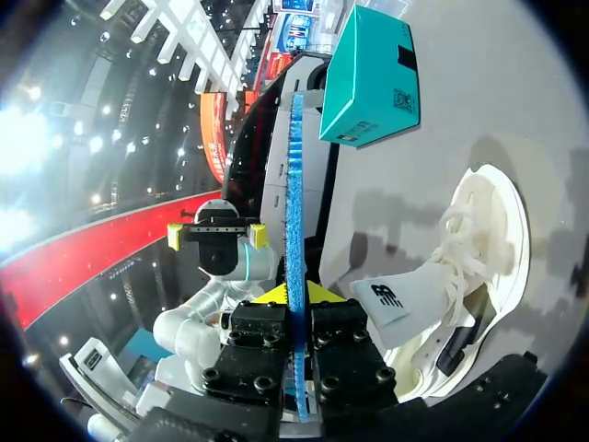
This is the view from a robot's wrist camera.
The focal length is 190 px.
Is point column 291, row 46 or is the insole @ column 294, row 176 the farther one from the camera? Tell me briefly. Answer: Point column 291, row 46, I'd say.
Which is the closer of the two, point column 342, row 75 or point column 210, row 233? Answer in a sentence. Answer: Point column 210, row 233 is the nearer one.
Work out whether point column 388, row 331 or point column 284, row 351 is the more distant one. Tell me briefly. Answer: Point column 388, row 331.
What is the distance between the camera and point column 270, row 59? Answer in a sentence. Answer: The depth is 528.2 centimetres.
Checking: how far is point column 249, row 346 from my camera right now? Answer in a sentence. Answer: It's 6.5 centimetres away.
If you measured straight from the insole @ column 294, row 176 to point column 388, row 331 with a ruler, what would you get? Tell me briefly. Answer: Roughly 10.2 centimetres in a straight line.
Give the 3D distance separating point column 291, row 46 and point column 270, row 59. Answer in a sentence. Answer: They're about 92.5 centimetres apart.
